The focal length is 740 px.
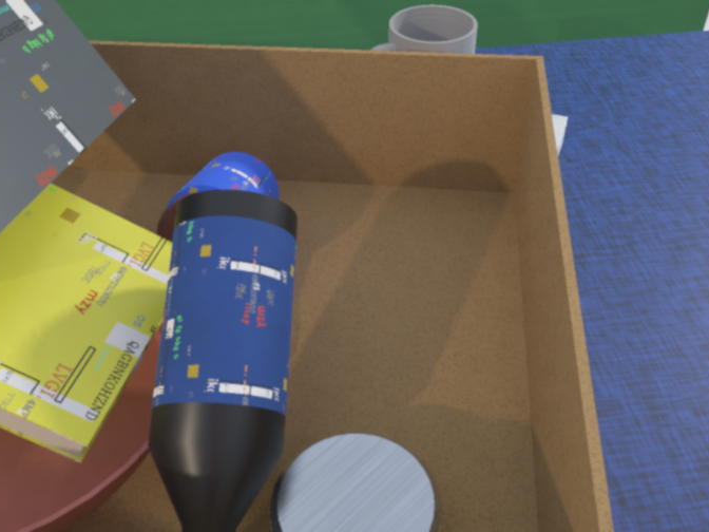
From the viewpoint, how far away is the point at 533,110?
520 mm

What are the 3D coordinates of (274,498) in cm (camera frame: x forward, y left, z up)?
(36.7, 4.0, -11.5)

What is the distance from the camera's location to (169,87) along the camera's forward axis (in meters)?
0.572

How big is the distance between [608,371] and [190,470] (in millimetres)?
270

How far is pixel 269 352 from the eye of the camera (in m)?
0.362

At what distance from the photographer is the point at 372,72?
54.4 cm

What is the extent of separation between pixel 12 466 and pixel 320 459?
0.180 m

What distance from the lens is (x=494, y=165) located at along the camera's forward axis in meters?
0.586

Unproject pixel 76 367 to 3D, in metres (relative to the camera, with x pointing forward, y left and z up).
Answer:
(0.376, 0.142, -0.052)

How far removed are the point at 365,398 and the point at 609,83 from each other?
1.491ft

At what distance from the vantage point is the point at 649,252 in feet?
1.806

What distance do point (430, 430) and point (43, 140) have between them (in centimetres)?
27.4

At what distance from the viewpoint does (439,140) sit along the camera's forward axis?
1.892 feet

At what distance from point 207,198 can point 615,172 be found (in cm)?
38.6

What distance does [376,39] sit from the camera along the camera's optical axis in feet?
3.409

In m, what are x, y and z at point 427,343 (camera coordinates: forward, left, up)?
(0.485, -0.048, -0.051)

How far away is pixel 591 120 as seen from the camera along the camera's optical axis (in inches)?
26.96

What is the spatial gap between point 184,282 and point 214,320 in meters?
0.028
